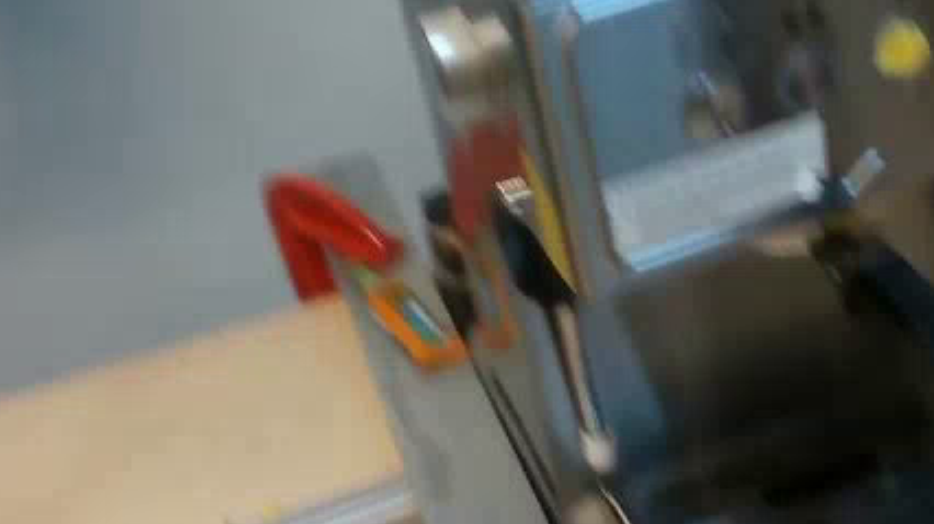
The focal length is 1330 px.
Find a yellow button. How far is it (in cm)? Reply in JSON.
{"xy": [900, 42], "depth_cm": 39.0}
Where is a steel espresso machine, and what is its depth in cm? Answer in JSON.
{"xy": [827, 42], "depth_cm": 38.1}
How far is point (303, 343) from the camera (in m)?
0.82
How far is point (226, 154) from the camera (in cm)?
115.0
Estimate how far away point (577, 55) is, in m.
0.35
